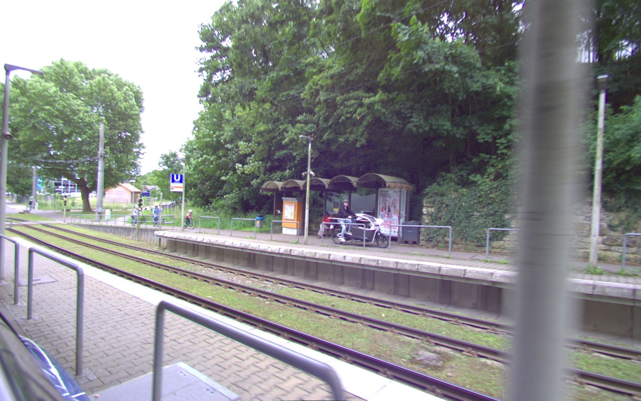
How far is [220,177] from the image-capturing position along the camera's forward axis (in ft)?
79.5

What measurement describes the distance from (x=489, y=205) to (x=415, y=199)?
3.68m

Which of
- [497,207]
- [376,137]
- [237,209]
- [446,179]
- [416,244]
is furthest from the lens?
[237,209]

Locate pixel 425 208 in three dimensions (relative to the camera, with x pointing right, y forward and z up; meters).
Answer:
(4.64, 14.00, -0.35)

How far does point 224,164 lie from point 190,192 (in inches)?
387

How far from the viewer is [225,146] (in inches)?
886

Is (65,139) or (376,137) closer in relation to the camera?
(376,137)

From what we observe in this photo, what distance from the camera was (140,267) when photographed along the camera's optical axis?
15070 millimetres

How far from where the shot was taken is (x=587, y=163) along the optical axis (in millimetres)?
9390

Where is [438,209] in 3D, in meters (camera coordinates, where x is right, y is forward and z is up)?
(4.49, 12.11, -0.35)

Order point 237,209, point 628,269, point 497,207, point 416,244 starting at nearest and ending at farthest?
point 628,269 < point 497,207 < point 416,244 < point 237,209

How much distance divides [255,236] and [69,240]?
17.4m

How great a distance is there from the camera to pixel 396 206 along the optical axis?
1407cm

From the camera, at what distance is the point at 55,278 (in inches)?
289

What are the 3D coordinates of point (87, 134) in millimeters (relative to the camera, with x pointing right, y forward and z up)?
(-28770, 42012, 7975)

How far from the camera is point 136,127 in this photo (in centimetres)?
4919

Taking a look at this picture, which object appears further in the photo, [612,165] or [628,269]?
[612,165]

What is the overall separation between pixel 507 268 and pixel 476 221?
2.95 metres

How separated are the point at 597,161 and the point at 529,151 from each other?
10.9ft

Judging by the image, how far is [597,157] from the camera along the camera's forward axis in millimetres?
9202

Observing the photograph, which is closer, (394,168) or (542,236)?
(542,236)

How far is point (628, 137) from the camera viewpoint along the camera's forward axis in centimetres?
827

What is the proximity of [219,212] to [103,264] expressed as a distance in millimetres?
11686
